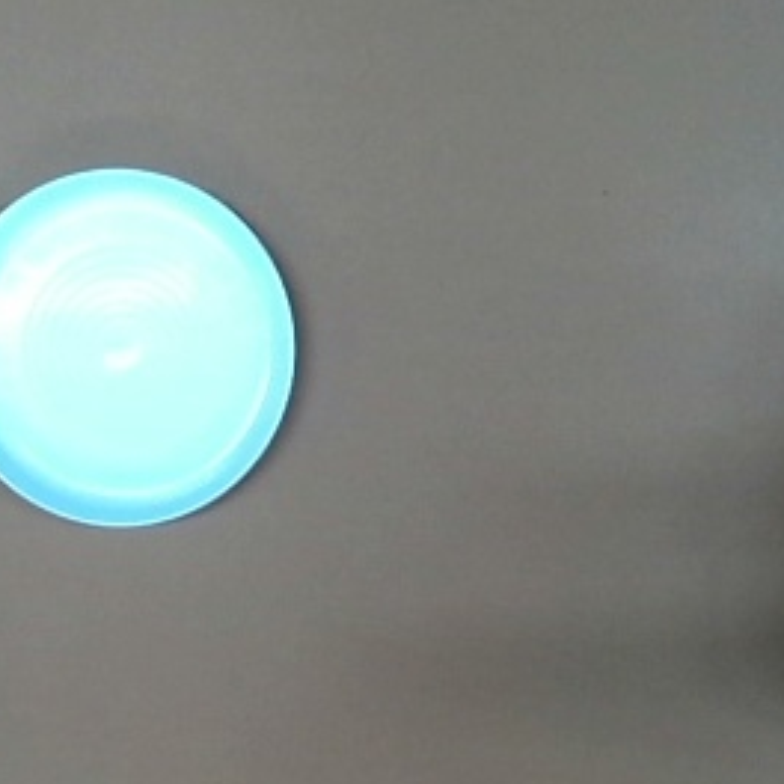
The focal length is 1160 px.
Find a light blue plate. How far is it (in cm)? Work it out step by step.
Location: (117, 325)
Opposite edges: (120, 170), (120, 524)
Apparent span = 524 - 170 = 354 px
Actual span ≈ 18.4 cm
Depth = focal length · actual span / apparent span = 1160 · 18.4 / 354 = 60.3 cm
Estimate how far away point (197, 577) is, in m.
0.63
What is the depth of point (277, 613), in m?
0.64
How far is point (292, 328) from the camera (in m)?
0.60
